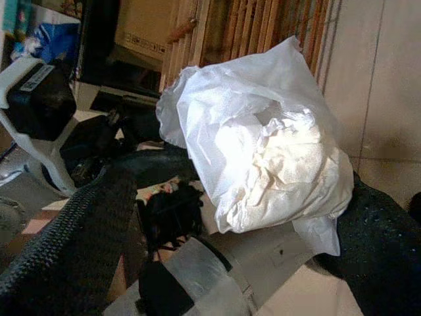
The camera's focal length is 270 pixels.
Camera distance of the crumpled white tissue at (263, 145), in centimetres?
approximately 7.4 centimetres
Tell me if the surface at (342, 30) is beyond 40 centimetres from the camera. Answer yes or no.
yes
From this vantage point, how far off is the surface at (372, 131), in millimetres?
approximately 686 millimetres
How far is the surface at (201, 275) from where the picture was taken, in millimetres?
approximately 266 millimetres
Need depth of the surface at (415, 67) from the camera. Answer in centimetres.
approximately 61.3 centimetres
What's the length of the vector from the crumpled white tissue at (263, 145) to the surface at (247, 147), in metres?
approximately 0.004 metres
